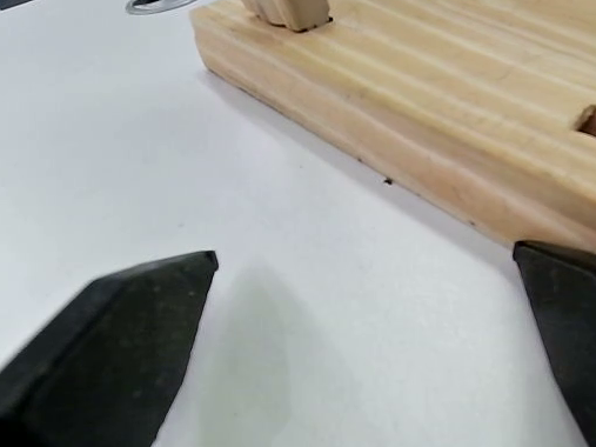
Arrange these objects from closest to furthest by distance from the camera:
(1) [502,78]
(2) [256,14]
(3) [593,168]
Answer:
(3) [593,168]
(1) [502,78]
(2) [256,14]

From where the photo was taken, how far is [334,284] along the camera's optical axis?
4.19 inches

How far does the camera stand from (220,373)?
95 mm

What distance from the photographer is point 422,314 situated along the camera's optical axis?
0.312 feet

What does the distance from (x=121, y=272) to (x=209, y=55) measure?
16.4 centimetres

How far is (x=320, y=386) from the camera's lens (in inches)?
3.43

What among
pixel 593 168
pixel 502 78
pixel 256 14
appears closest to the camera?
pixel 593 168

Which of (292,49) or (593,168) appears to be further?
(292,49)

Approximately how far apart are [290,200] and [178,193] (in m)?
0.046

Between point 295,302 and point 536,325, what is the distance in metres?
0.065

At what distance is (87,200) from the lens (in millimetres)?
154

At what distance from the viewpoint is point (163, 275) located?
0.079m

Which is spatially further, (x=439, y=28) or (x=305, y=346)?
(x=439, y=28)

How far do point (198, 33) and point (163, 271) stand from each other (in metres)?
0.167

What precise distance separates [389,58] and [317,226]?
68 millimetres

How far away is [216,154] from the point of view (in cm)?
16.1

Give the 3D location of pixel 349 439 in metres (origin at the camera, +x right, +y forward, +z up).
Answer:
(0.012, 0.078, -0.049)

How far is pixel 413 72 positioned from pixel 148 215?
109 millimetres

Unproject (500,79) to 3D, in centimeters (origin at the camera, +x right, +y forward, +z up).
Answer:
(6.4, 11.0, 4.6)

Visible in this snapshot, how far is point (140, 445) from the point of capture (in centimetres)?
6.7

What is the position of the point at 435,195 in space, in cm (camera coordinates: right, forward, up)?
(4.6, 11.6, 0.9)

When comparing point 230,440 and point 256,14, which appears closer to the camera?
point 230,440

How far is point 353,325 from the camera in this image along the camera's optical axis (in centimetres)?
9.7
